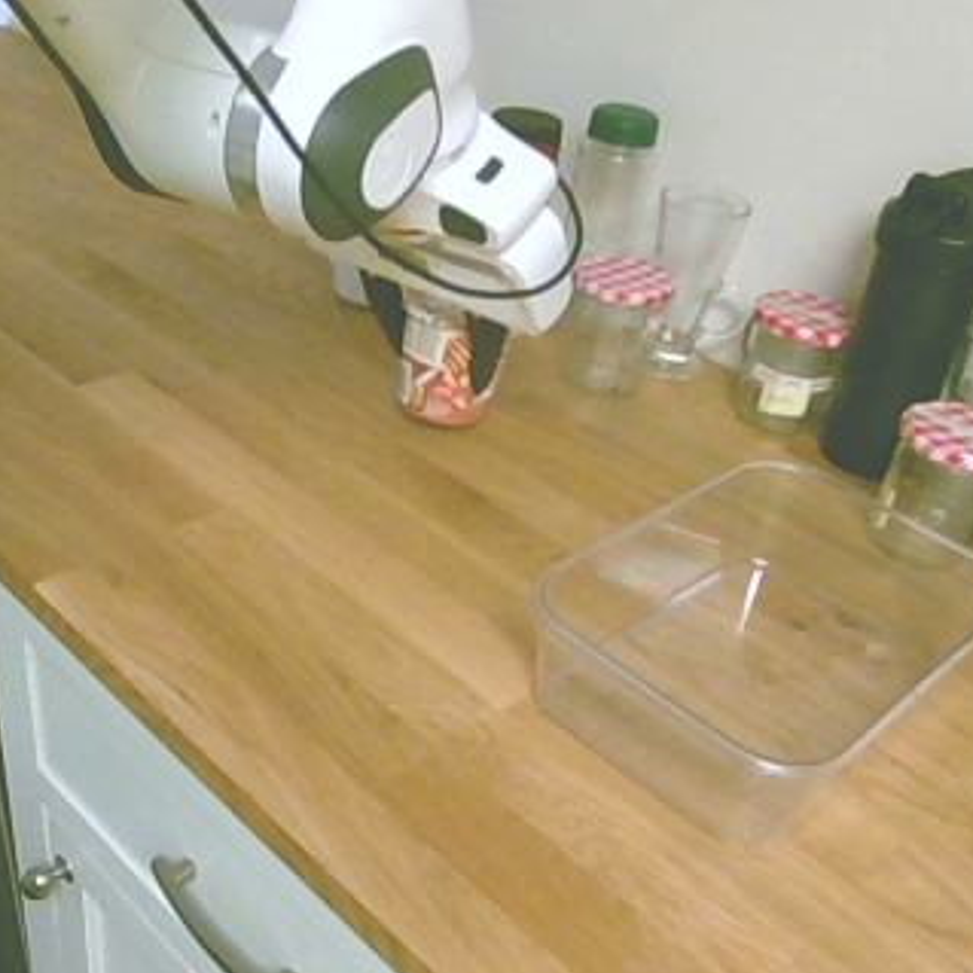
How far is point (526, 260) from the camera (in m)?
0.701
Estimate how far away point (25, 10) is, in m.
0.544
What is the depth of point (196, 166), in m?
0.610
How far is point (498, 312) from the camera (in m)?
0.757
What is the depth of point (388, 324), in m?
0.862
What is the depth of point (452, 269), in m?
0.753
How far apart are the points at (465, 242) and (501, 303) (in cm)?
5.5
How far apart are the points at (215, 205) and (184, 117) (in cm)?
4.9
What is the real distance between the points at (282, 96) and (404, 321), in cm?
29.7
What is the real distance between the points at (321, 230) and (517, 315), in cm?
18.4
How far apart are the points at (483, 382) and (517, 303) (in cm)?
11.1
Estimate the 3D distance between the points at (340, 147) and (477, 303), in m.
0.210
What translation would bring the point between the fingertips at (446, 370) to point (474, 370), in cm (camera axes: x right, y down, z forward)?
1.7, 0.8, -4.2
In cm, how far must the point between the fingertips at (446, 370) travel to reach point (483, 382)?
4.7
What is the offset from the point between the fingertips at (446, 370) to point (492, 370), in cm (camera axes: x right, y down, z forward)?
3.0, 0.6, -3.5
